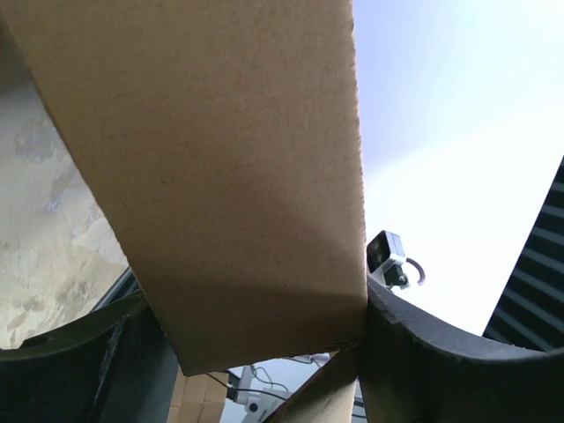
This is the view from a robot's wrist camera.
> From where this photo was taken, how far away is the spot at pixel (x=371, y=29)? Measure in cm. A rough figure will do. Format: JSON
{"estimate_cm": 78}
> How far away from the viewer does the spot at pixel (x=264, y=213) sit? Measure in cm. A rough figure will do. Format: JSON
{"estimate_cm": 8}
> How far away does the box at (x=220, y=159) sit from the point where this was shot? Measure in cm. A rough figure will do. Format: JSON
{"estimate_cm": 8}
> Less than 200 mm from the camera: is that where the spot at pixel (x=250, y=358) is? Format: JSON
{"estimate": true}
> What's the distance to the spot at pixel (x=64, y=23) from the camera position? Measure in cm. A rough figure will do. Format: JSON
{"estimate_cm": 6}
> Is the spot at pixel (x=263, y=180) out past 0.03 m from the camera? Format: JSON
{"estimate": true}
